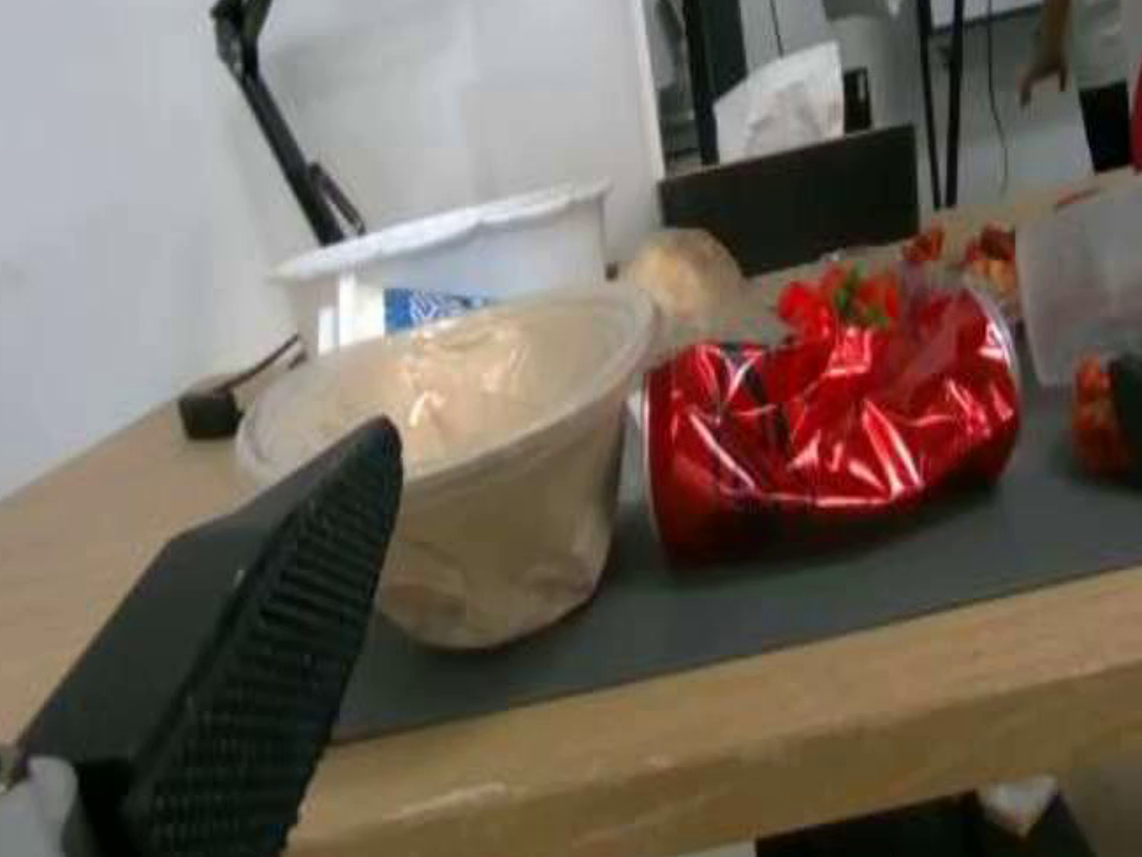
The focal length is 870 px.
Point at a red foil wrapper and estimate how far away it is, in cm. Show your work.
Pixel: (780, 442)
Edges: (648, 471), (1017, 389)
Size in the image = sqrt((1017 - 648)^2 + (471 - 389)^2) = 378 px
Physical size ≈ 12.8 cm
Distance from the camera = focal length * physical size / size in the image = 870 * 12.8 / 378 = 29.5 cm
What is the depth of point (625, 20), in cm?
79.2
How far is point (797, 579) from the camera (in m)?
0.286
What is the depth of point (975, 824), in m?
1.170
